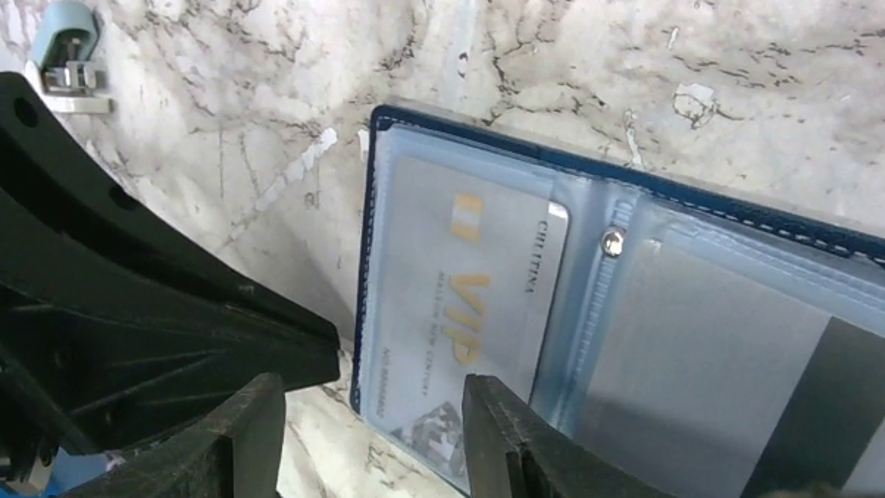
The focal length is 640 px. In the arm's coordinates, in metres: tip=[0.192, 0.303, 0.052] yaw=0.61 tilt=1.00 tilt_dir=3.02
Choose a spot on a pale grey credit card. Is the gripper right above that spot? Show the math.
Pale grey credit card: at (471, 249)
Spot straight below the gripper: (466, 356)
Gap right in the picture ≈ 0.002 m
Gap up in the picture ≈ 0.029 m
Picture right, in the arm's axes = (cos(yaw), sin(yaw)) = (cos(0.61), sin(0.61)) = (0.820, 0.573)
Picture up, in the arm's axes = (-sin(yaw), cos(yaw)) = (-0.573, 0.820)
Move = gap right × picture right + gap up × picture up = 0.002 × (0.820, 0.573) + 0.029 × (-0.573, 0.820) = (-0.015, 0.025) m
Target = tip + move = (0.192, 0.303) + (-0.015, 0.025) = (0.177, 0.328) m
Distance to move = √((-0.015)² + 0.025²) = 0.029 m
Lined up (within 0.02 m)? 0.029 ≥ 0.02, so no
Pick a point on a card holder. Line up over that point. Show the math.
Card holder: at (760, 351)
Spot straight below the gripper: (466, 356)
Gap right in the picture ≈ 0.071 m
Gap up in the picture ≈ 0.021 m
Picture right, in the arm's axes = (cos(yaw), sin(yaw)) = (cos(0.61), sin(0.61)) = (0.820, 0.573)
Picture up, in the arm's axes = (-sin(yaw), cos(yaw)) = (-0.573, 0.820)
Move = gap right × picture right + gap up × picture up = 0.071 × (0.820, 0.573) + 0.021 × (-0.573, 0.820) = (0.046, 0.058) m
Target = tip + move = (0.192, 0.303) + (0.046, 0.058) = (0.238, 0.361) m
Distance to move = √(0.046² + 0.058²) = 0.074 m
Lined up already (within 0.02 m)? 0.074 ≥ 0.02, so no
